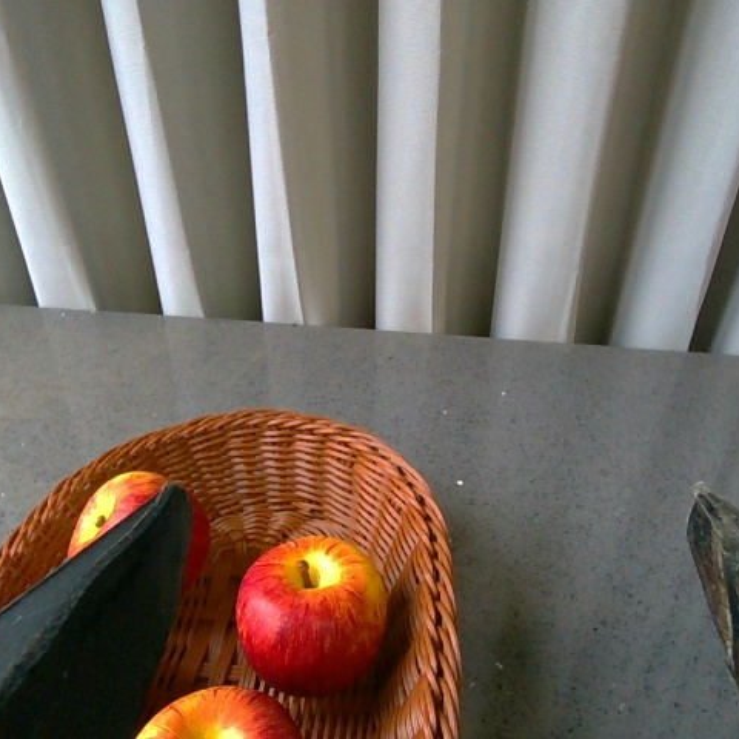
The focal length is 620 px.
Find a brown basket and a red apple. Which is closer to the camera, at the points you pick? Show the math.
Brown basket: pixel (274, 476), depth ≈ 43.0 cm
Red apple: pixel (311, 604), depth ≈ 27.5 cm
Compare the depths: 27.5 < 43.0
Closer to the camera: red apple
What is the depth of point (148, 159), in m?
0.601
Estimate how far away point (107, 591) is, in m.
0.074
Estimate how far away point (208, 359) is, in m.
0.642
